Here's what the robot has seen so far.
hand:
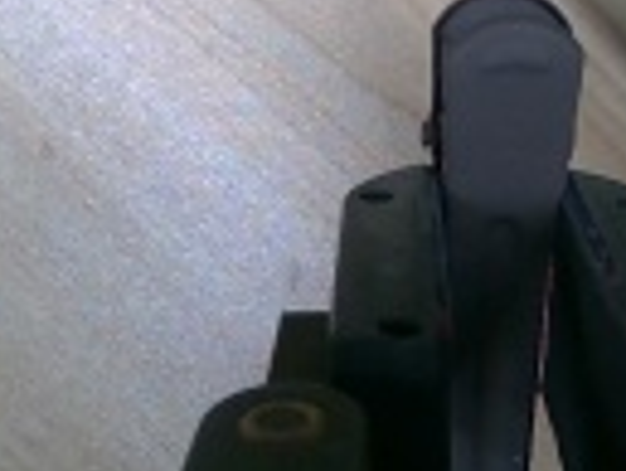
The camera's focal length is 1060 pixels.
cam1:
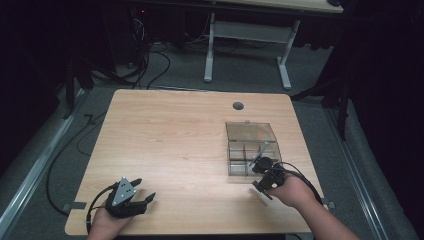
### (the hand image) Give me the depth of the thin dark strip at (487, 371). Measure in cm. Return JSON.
{"answer_cm": 9.8}

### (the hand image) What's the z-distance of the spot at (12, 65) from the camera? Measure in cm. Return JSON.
{"answer_cm": 13.4}

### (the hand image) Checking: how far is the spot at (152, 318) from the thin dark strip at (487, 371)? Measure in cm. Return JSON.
{"answer_cm": 5.5}

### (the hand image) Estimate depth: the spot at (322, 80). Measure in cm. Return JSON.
{"answer_cm": 13.0}

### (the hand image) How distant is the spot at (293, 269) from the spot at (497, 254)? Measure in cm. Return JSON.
{"answer_cm": 4.5}

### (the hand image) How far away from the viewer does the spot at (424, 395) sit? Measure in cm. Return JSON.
{"answer_cm": 7.6}

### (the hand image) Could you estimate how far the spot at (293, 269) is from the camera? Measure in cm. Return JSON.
{"answer_cm": 13.6}

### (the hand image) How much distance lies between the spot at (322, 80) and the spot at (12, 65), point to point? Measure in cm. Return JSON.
{"answer_cm": 3.9}

